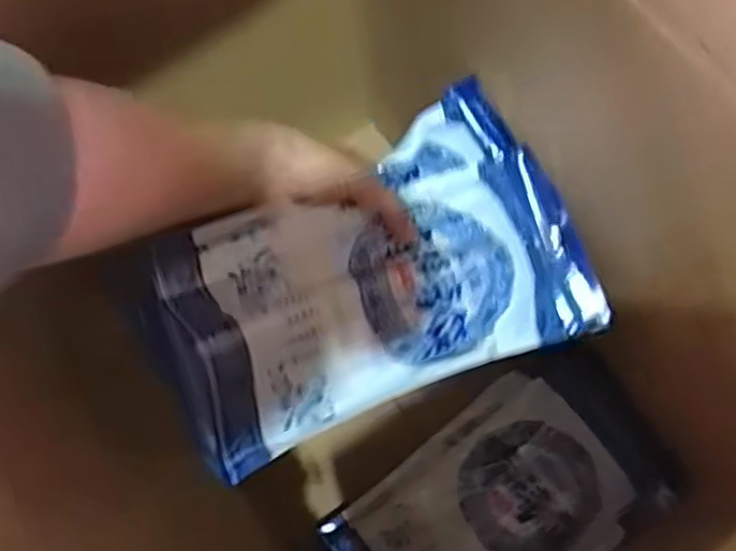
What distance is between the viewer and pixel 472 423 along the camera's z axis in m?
0.756

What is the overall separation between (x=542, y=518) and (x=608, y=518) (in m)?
0.076

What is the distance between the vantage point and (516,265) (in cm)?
57.1

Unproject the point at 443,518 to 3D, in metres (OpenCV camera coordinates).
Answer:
(0.070, 0.226, 0.723)

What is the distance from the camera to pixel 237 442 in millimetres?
453

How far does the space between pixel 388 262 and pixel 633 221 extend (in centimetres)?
19.9

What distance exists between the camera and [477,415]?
760 mm

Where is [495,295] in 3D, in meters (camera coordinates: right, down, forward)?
(0.090, 0.014, 0.548)

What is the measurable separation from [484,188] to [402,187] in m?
0.073

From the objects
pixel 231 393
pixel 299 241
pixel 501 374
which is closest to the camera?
pixel 231 393

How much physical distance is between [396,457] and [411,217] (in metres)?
0.331

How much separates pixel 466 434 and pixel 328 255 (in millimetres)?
324

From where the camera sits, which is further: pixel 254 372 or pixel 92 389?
pixel 92 389

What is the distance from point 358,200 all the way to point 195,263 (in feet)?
0.388

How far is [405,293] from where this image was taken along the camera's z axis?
20.19 inches

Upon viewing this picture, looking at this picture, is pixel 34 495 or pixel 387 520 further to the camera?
pixel 387 520

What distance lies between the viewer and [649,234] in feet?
1.875

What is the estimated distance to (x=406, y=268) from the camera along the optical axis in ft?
1.711

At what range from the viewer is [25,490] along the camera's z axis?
52.6cm

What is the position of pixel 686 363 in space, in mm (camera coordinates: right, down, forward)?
(292, 81, 710)

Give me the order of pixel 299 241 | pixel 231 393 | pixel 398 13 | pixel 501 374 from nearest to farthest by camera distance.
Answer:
1. pixel 231 393
2. pixel 299 241
3. pixel 398 13
4. pixel 501 374

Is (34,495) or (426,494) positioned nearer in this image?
(34,495)

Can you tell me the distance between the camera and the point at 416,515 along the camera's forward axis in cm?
72.3
